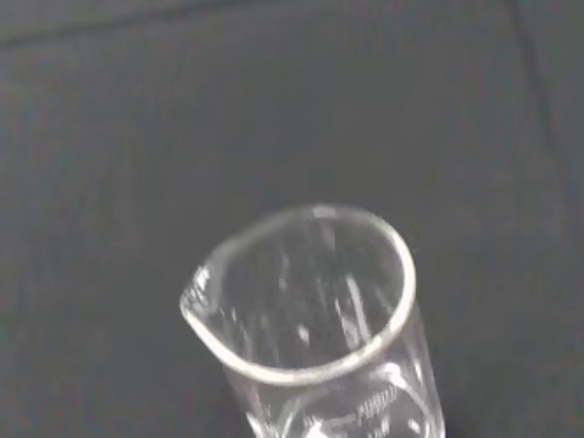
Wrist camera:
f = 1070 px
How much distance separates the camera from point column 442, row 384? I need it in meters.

Around 0.396 meters.

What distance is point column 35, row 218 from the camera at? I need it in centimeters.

Point column 35, row 218 sits about 51.2 centimeters away.

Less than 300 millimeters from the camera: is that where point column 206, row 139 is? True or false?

False

